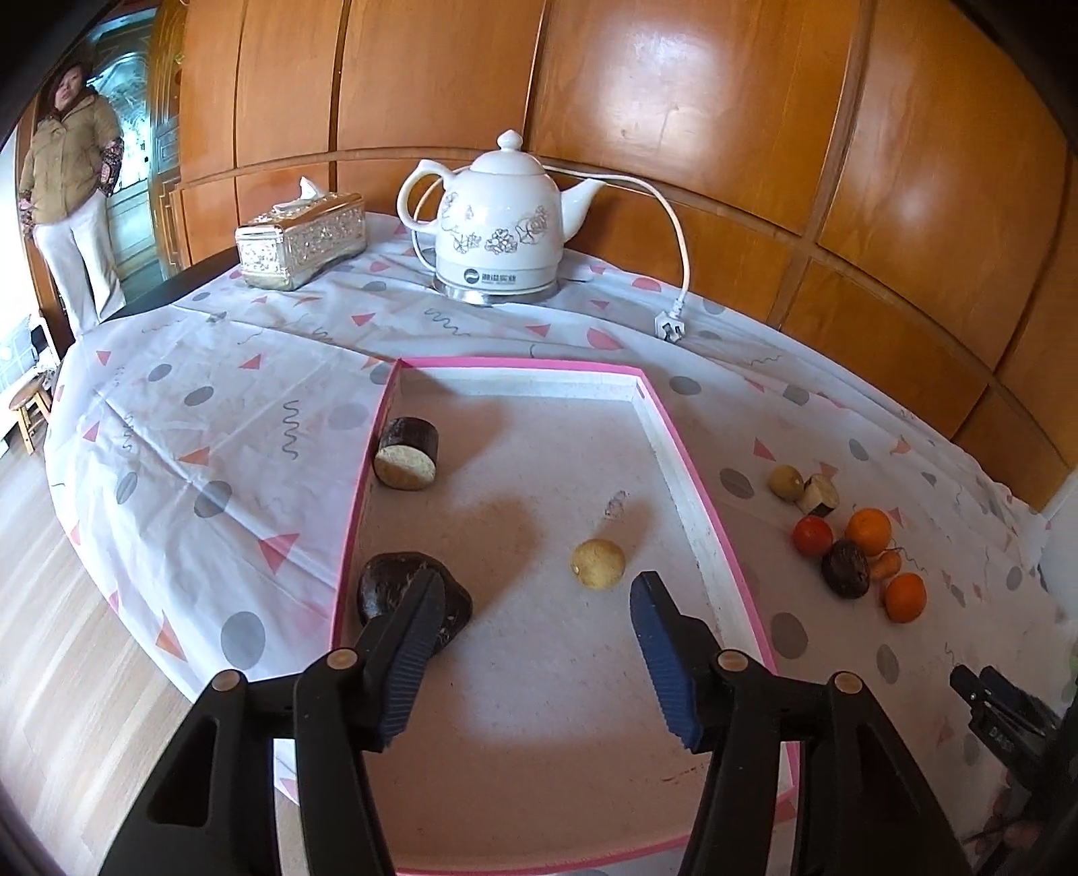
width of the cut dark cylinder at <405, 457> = 3 cm.
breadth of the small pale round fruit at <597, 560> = 3 cm.
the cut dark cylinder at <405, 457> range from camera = 21 cm.
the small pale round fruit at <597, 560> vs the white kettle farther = The white kettle.
